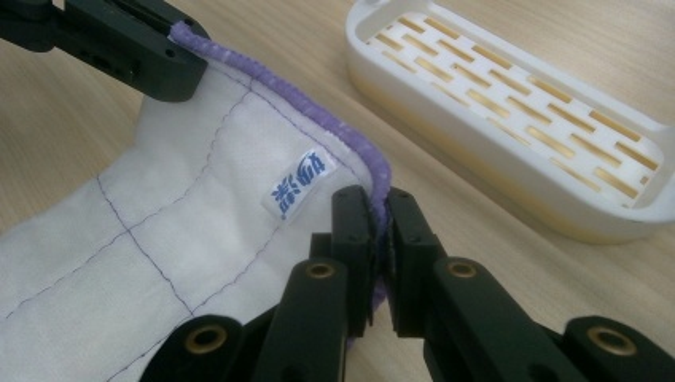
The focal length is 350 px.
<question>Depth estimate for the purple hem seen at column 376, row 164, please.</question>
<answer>Somewhere near 93 mm.</answer>
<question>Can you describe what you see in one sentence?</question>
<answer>Black gripper jaws hold a quilted white fabric piece by its purple edge over a wood-grain surface, with a slotted white container nearby and another black gripper at the upper left.</answer>
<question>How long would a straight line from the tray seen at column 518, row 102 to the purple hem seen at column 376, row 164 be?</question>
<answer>Just about 105 mm.</answer>
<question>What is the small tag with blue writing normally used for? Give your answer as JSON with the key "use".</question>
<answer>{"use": "showing a brand or product name"}</answer>
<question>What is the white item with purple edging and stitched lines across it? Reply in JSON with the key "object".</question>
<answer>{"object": "cloth"}</answer>
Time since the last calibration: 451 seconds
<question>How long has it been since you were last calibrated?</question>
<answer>451 seconds</answer>
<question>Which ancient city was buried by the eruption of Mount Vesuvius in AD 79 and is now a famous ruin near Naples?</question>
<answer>Pompeii</answer>
